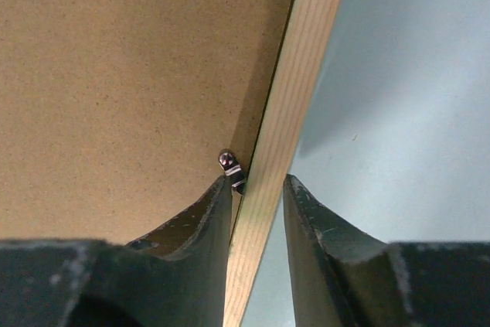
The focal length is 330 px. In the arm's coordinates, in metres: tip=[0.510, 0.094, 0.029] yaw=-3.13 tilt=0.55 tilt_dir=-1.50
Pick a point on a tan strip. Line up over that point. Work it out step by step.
Tan strip: at (290, 83)
Spot straight below the gripper: (257, 181)
Gap right in the picture ≈ 0.014 m
Gap up in the picture ≈ 0.044 m
Picture right, in the arm's axes = (cos(yaw), sin(yaw)) = (cos(-3.13), sin(-3.13)) = (-1.000, -0.012)
Picture up, in the arm's axes = (-sin(yaw), cos(yaw)) = (0.012, -1.000)
Move = gap right × picture right + gap up × picture up = 0.014 × (-1.000, -0.012) + 0.044 × (0.012, -1.000) = (-0.013, -0.044) m
Target = tip + move = (0.510, 0.094) + (-0.013, -0.044) = (0.497, 0.050) m
Distance to move = √((-0.013)² + (-0.044)²) = 0.046 m
Already lined up (within 0.02 m)? 0.046 ≥ 0.02, so no
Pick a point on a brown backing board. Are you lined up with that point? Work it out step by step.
Brown backing board: at (102, 56)
Spot straight below the gripper: (257, 181)
Gap right in the picture ≈ -0.064 m
Gap up in the picture ≈ 0.055 m
Picture right, in the arm's axes = (cos(yaw), sin(yaw)) = (cos(-3.13), sin(-3.13)) = (-1.000, -0.012)
Picture up, in the arm's axes = (-sin(yaw), cos(yaw)) = (0.012, -1.000)
Move = gap right × picture right + gap up × picture up = -0.064 × (-1.000, -0.012) + 0.055 × (0.012, -1.000) = (0.065, -0.054) m
Target = tip + move = (0.510, 0.094) + (0.065, -0.054) = (0.575, 0.040) m
Distance to move = √(0.065² + (-0.054)²) = 0.085 m
Lined up (within 0.02 m)? 0.085 ≥ 0.02, so no
